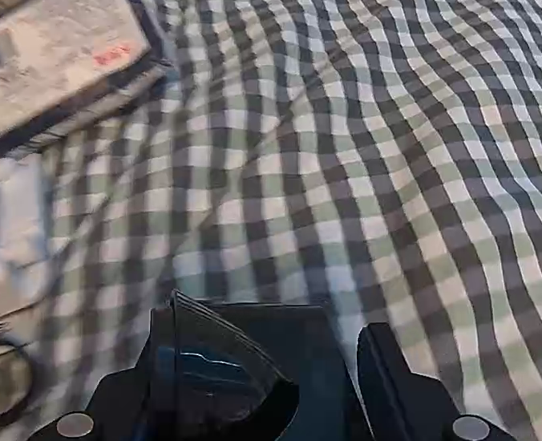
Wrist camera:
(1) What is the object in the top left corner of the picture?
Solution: a pale, box-like object with a red marking
(2) Let me know the depth of the point at (254, 263). Measure in mm.
Solution: 188
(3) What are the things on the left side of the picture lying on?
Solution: They are lying on a dark-and-white checked cloth.
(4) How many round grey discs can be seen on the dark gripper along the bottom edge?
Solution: two
